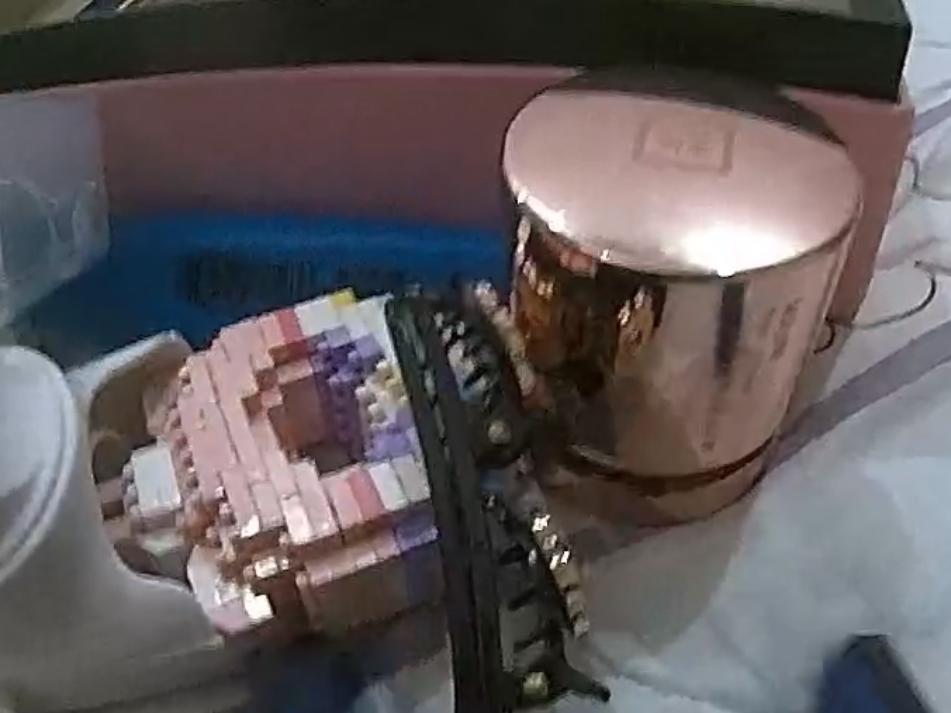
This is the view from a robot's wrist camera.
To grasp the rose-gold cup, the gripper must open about 4 cm.
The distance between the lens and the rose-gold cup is 10 cm.
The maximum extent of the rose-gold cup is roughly 7 cm.
